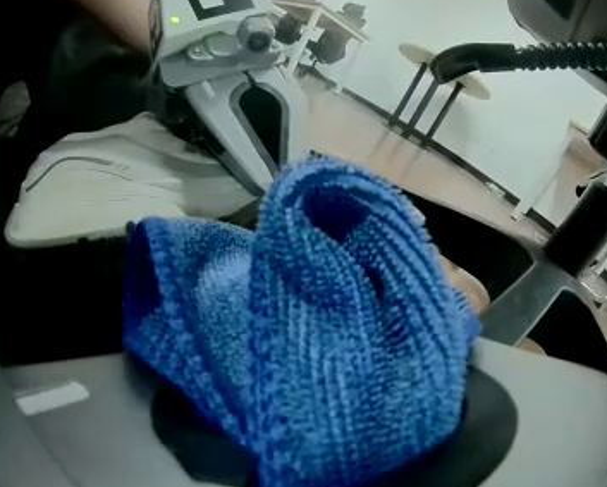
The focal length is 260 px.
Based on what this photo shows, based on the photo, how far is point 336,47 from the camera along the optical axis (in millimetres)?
2611

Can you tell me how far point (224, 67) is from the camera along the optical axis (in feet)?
0.56

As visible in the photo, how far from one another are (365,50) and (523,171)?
2.36m

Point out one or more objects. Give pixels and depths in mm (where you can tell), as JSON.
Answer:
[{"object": "leg", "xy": [549, 271], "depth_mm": 173}, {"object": "cloth", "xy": [306, 322]}]

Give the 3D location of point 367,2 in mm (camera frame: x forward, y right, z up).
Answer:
(2415, 770, 3137)

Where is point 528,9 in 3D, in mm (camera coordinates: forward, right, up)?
(189, 322, 322)

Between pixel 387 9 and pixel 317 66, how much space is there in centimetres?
120.4

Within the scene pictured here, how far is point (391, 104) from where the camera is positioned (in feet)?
8.46

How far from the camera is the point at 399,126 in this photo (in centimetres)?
239.1

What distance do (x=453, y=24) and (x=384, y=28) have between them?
2.875ft

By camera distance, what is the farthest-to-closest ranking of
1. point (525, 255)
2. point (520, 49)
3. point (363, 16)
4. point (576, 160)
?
point (363, 16)
point (576, 160)
point (525, 255)
point (520, 49)

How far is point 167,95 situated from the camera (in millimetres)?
178

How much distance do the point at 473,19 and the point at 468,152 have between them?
4.930ft

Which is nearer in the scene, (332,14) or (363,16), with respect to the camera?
(332,14)

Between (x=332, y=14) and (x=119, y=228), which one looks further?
(x=332, y=14)

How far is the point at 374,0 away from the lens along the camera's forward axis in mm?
2354

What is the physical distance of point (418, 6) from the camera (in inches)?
80.09

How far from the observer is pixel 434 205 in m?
0.26
